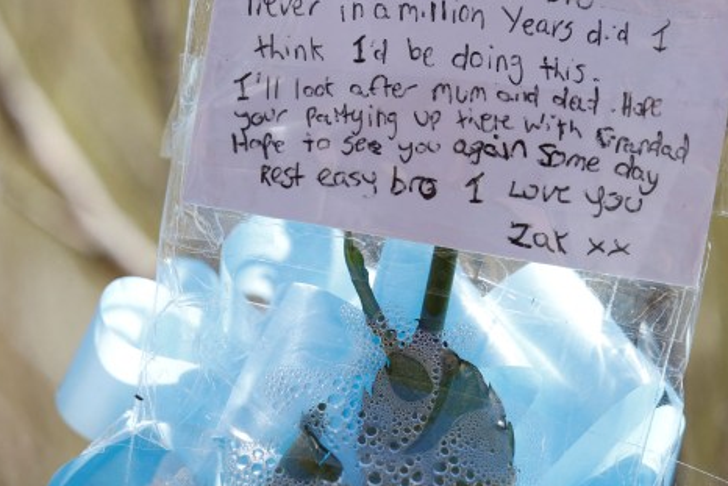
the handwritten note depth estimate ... 0.363 meters
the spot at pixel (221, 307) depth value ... 0.376 meters
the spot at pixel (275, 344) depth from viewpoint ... 0.369 meters
